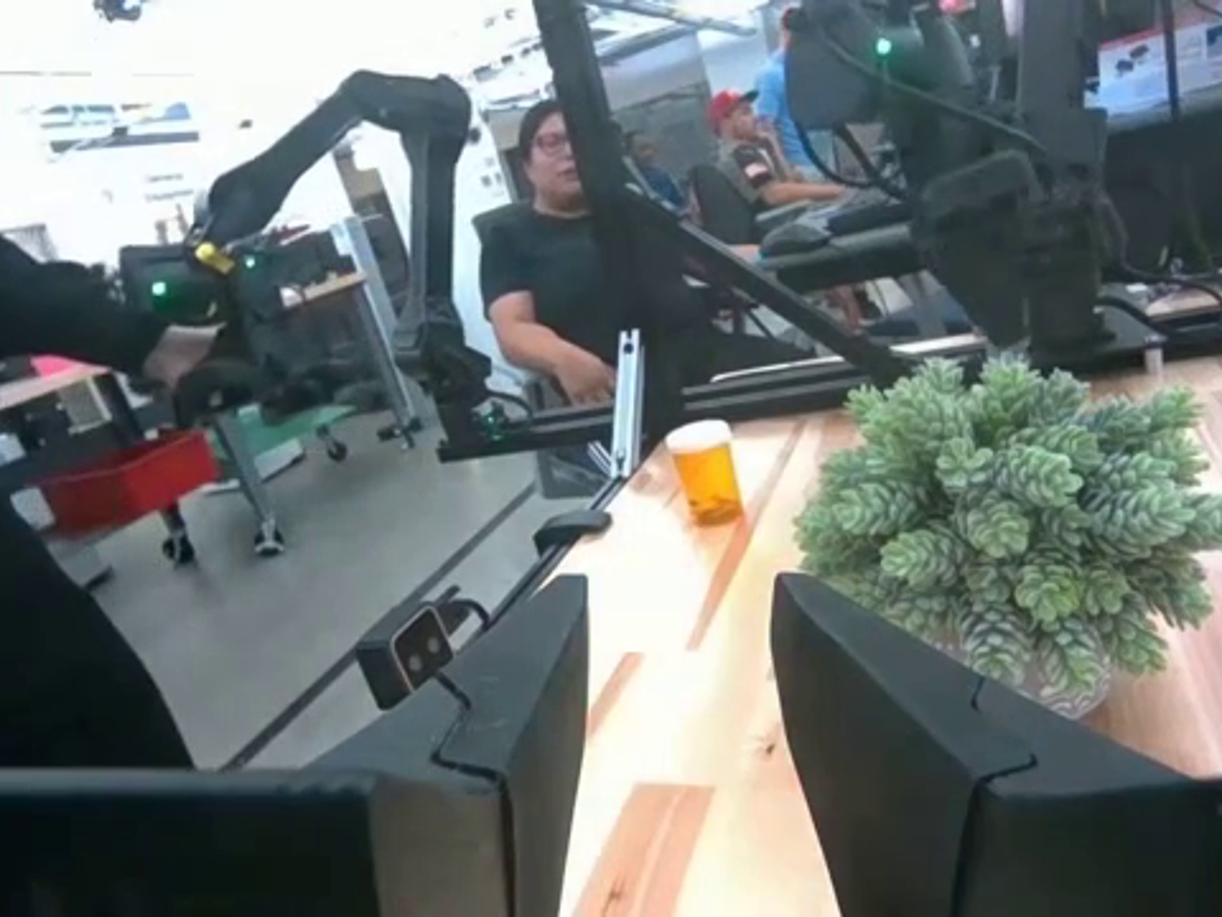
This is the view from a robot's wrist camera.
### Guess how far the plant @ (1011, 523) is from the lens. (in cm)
27.2 cm

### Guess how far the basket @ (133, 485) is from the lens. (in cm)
318.7 cm

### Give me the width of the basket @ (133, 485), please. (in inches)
10.0 in

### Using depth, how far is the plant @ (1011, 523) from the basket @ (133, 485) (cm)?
350.9 cm

